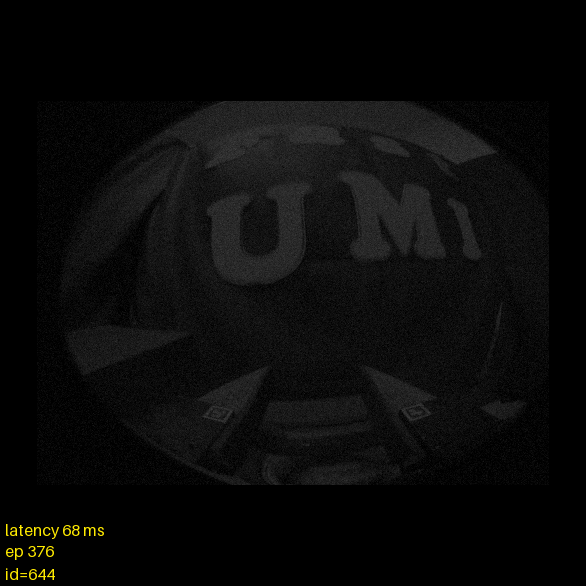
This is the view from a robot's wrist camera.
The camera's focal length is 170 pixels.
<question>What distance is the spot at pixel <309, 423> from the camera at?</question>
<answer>22.7 cm</answer>
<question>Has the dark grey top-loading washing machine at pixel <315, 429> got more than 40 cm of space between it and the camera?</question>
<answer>no</answer>
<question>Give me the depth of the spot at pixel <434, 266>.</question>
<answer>38.3 cm</answer>
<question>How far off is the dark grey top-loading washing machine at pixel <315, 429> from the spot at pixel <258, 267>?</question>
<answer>43.0 cm</answer>
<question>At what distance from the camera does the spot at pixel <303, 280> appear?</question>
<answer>42.5 cm</answer>
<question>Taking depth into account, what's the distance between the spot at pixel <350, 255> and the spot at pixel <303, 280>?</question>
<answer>14.0 cm</answer>
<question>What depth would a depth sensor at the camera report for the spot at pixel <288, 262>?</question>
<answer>42.4 cm</answer>
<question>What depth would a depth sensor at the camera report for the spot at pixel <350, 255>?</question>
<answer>40.3 cm</answer>
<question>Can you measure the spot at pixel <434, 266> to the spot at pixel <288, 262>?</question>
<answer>42.2 cm</answer>
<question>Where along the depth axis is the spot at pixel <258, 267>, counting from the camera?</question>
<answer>43.8 cm</answer>
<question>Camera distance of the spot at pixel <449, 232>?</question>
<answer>37.2 cm</answer>
